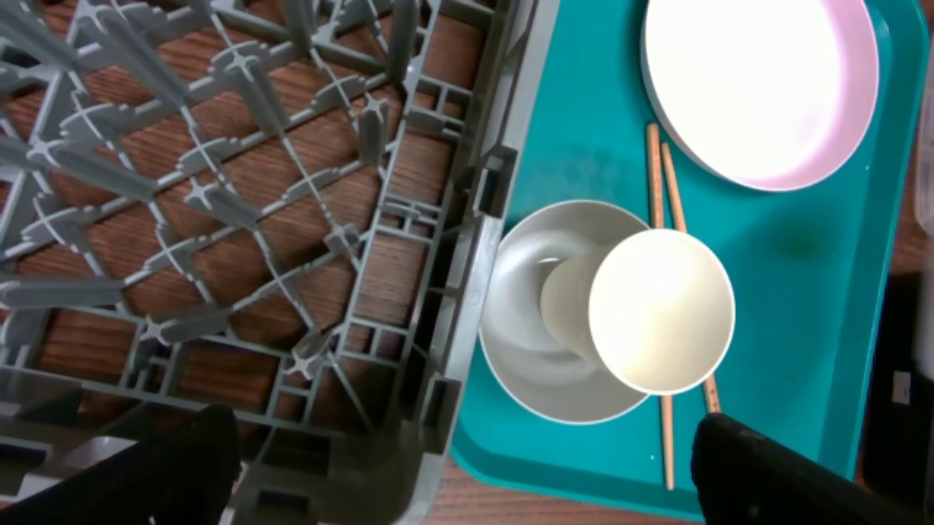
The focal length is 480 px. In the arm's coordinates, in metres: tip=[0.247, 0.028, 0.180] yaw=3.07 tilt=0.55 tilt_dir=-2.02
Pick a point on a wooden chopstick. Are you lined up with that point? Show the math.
Wooden chopstick: pixel (653, 126)
Spot straight below the gripper: (397, 338)
Error right in the image: about 0.165 m
Error up in the image: about 0.137 m
Image right, in the arm's axes = (cos(yaw), sin(yaw)) = (cos(3.07), sin(3.07)) = (-0.997, 0.072)
Image up, in the arm's axes = (-sin(yaw), cos(yaw)) = (-0.072, -0.997)
Move = error right * image right + error up * image up = 0.165 * (-0.997, 0.072) + 0.137 * (-0.072, -0.997) = (-0.174, -0.125) m
New position = tip + move = (0.247, 0.028) + (-0.174, -0.125) = (0.073, -0.097) m
Length of the move = sqrt((-0.174)^2 + (-0.125)^2) = 0.214 m
Lined up (within 0.02 m)? 0.214 >= 0.02, so no
